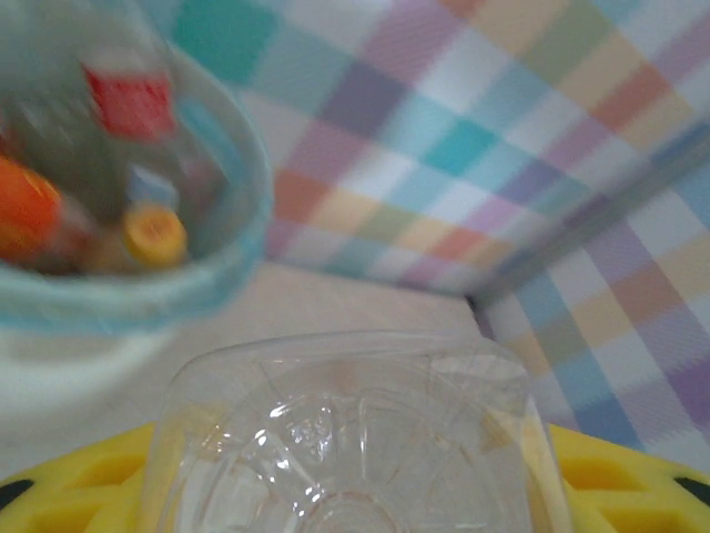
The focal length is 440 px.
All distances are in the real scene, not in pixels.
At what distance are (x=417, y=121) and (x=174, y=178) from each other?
0.338 meters

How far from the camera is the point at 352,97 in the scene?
1.668ft

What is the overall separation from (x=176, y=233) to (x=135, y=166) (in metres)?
0.129

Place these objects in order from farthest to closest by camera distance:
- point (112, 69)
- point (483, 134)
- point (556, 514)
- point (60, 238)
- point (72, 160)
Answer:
point (483, 134), point (72, 160), point (112, 69), point (60, 238), point (556, 514)

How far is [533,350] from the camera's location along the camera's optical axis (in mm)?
909

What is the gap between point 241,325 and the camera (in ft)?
1.981

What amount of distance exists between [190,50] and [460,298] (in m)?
0.740

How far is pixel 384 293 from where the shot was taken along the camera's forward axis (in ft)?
2.703

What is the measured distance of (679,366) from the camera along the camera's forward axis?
70.3 centimetres

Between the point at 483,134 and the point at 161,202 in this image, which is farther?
the point at 483,134

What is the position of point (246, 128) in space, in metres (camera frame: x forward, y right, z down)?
(0.359, -0.084, -0.115)

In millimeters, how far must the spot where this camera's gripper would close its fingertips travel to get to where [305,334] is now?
575

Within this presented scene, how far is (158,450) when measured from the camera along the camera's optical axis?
7.1 cm

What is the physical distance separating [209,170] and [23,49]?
149 mm

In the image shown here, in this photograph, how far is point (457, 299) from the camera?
3.163 feet

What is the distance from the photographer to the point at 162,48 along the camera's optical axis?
0.361 metres

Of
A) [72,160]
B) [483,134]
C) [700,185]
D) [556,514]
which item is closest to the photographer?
[556,514]

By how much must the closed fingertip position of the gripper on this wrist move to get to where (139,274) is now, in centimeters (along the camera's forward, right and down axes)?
(14.9, -11.7, -3.1)

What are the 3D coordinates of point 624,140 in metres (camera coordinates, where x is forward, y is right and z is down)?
(0.679, 0.434, -0.201)

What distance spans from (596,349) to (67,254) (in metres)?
0.850

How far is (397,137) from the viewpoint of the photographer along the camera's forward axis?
57.4cm

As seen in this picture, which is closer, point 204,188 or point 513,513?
point 513,513

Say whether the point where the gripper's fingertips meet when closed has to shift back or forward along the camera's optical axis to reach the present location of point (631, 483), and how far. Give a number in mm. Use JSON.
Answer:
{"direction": "back", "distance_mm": 31}

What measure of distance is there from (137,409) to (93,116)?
0.988 feet

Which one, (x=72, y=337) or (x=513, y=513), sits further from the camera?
(x=72, y=337)

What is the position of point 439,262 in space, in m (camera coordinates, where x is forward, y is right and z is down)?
(0.866, 0.181, -0.011)

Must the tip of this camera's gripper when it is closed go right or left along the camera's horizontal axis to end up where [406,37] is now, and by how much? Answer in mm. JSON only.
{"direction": "right", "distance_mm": 61}
